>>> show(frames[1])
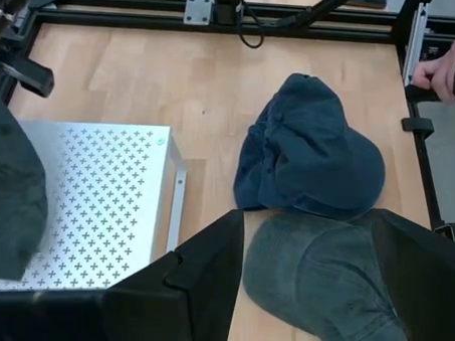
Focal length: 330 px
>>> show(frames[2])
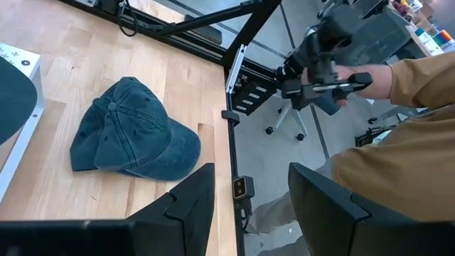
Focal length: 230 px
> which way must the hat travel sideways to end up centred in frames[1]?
left
